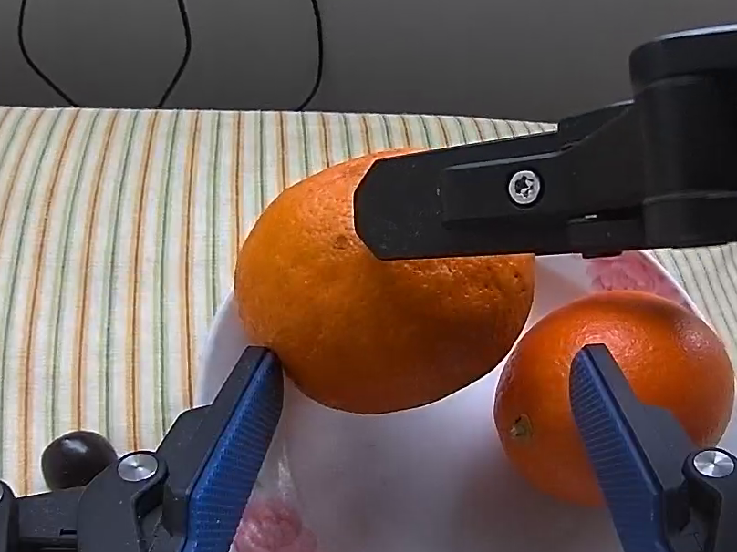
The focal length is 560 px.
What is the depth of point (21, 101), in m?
0.355
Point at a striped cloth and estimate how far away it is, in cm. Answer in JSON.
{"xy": [11, 337], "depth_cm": 14.6}
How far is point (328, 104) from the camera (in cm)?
46.4
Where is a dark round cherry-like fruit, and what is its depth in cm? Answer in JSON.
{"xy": [77, 456], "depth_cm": 11.8}
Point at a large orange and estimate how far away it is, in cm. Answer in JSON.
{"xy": [366, 333], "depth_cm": 10.5}
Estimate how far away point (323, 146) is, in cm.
24.2
